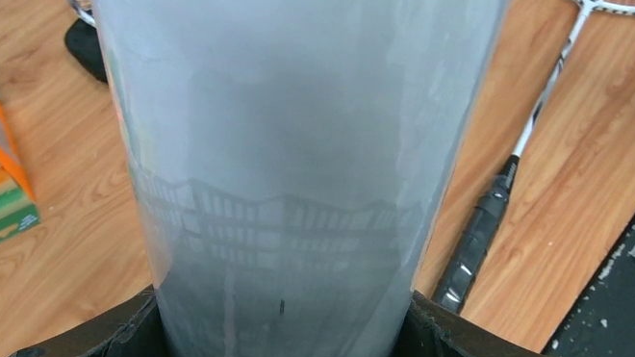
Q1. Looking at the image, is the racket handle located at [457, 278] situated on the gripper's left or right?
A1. right

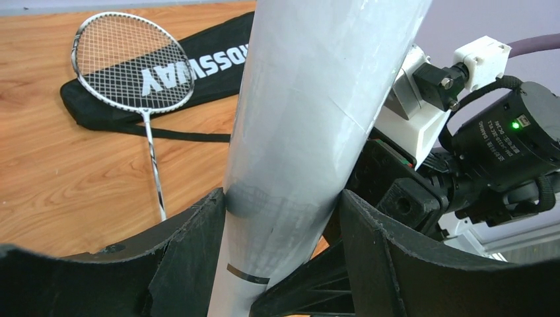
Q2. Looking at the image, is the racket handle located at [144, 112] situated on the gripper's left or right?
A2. left

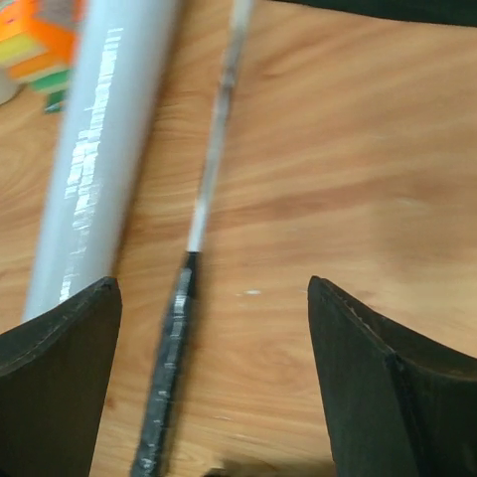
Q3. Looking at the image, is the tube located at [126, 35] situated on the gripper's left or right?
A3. left

